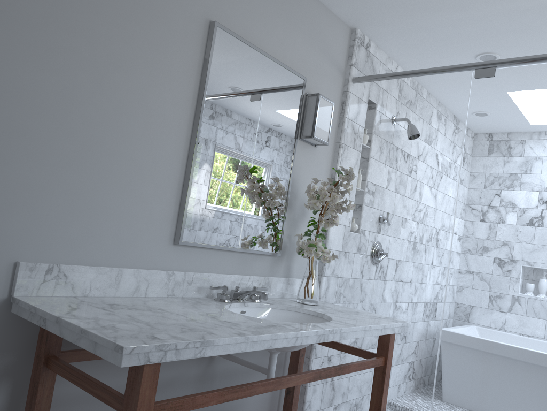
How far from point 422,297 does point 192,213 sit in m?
4.47

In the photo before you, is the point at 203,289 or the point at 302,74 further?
the point at 302,74

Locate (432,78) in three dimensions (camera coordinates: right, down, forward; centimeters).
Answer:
(232, -184, 691)

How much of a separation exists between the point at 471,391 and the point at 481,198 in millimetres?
2832

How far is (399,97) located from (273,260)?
5.09 metres

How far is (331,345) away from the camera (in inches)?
97.7

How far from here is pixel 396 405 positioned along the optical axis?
5.13m

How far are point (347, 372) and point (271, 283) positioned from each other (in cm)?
65

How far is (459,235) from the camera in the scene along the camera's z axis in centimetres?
654

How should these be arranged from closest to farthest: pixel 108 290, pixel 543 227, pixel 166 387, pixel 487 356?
pixel 108 290, pixel 166 387, pixel 487 356, pixel 543 227

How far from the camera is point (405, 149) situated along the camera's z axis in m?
6.53

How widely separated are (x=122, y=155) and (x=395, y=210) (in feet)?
15.7

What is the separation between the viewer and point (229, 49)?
84.0 inches

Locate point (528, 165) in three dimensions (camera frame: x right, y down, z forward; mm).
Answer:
(3536, -553, 6582)

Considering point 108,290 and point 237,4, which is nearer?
point 108,290

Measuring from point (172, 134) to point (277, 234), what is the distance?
2.67ft

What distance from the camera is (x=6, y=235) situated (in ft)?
4.88

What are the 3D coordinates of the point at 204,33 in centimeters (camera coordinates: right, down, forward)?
(-30, -74, 205)

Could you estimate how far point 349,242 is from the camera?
18.8 feet

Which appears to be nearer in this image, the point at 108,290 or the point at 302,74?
the point at 108,290

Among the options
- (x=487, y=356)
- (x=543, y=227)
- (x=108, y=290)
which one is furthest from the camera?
(x=543, y=227)

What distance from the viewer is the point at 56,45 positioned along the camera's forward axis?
157 centimetres

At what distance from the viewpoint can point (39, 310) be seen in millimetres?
1377
